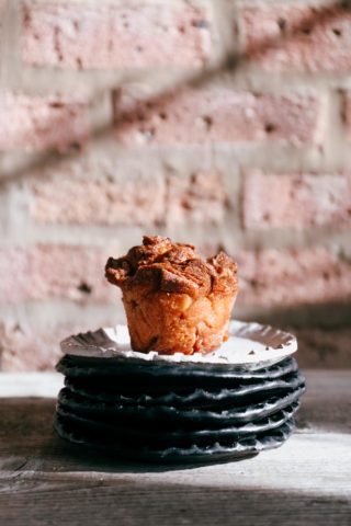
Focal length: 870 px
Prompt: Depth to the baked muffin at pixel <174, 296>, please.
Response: 0.596 metres

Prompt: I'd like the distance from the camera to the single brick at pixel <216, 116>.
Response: 0.842 metres

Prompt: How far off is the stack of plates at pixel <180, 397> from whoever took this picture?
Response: 0.542 metres

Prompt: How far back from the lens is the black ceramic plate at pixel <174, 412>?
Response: 0.538 metres

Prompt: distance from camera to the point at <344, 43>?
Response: 0.849 metres

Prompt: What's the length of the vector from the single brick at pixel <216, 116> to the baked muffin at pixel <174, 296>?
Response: 0.299 metres

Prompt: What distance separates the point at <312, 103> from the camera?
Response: 0.845 metres

